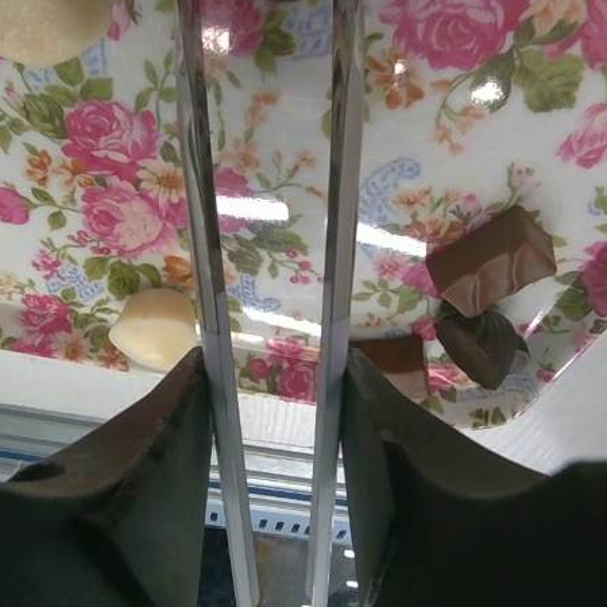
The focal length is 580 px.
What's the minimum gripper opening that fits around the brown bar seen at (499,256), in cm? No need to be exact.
About 2 centimeters, judging by the image.
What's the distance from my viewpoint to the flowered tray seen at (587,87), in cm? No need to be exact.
It's roughly 15 centimeters from the lens.
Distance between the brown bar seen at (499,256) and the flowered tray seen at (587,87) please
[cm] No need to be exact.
Roughly 5 centimeters in a straight line.
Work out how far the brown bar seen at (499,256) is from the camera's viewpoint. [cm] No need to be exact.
I'd say 17 centimeters.
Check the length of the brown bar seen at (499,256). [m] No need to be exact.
About 0.04 meters, I think.
